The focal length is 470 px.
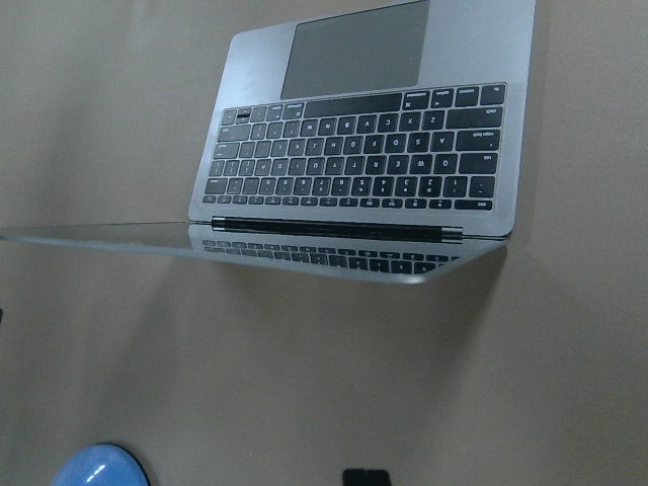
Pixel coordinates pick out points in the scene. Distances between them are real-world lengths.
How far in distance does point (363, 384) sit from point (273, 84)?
0.965 ft

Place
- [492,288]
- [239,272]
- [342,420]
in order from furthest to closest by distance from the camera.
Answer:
1. [239,272]
2. [342,420]
3. [492,288]

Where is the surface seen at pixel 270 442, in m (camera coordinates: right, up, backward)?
(-0.043, -0.159, -0.370)

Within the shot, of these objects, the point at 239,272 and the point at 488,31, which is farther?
the point at 239,272

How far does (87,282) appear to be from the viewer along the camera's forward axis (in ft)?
1.714

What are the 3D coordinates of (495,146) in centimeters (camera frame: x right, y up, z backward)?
(12.4, 6.9, -34.1)

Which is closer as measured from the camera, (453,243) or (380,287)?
(453,243)

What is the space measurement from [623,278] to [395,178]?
17.0 centimetres

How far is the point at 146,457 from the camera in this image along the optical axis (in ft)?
1.384

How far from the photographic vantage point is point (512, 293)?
31.8cm

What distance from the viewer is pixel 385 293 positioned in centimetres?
36.0

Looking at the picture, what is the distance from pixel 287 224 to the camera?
408 mm

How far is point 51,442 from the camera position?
481 mm

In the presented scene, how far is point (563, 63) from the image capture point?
344 millimetres

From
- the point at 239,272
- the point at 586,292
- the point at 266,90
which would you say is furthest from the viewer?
the point at 266,90

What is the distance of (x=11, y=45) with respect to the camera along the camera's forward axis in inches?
30.39

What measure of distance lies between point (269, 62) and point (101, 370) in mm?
356

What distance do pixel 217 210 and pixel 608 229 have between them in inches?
12.72

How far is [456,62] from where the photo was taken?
14.73 inches

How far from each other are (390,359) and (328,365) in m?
0.051

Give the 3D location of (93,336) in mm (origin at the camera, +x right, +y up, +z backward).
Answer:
(-245, -101, -495)

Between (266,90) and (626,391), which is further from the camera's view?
(266,90)

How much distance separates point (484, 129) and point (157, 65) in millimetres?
413
